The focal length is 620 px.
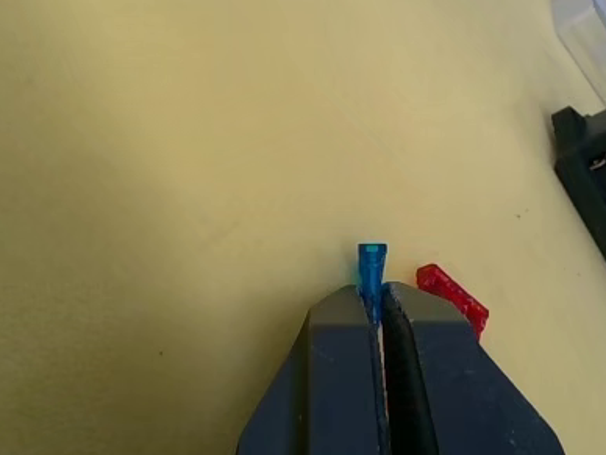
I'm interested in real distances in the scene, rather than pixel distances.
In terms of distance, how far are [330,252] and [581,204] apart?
0.442ft

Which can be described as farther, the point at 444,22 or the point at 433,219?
the point at 444,22

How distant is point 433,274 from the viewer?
0.391 ft

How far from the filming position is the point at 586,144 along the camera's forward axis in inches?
7.95

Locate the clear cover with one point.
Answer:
(603, 32)

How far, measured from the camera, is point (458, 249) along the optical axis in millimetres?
141

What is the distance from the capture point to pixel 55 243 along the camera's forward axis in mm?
76

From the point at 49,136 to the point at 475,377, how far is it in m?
0.061

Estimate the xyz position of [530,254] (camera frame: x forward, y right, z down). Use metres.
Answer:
(0.169, 0.063, 0.007)

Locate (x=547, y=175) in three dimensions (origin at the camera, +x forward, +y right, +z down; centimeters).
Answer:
(21.0, 8.3, -1.8)

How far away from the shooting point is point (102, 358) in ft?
0.237

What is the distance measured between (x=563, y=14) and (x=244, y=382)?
292 mm

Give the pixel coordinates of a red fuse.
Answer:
(453, 296)

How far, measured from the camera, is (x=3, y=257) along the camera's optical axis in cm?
7.1

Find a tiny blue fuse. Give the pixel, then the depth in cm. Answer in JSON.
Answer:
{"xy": [372, 266], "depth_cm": 10.2}

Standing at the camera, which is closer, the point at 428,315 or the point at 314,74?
the point at 428,315

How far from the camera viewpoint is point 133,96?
0.311ft

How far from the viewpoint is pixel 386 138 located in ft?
0.462

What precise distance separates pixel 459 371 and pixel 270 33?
8.4 cm

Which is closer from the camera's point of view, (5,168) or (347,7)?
(5,168)
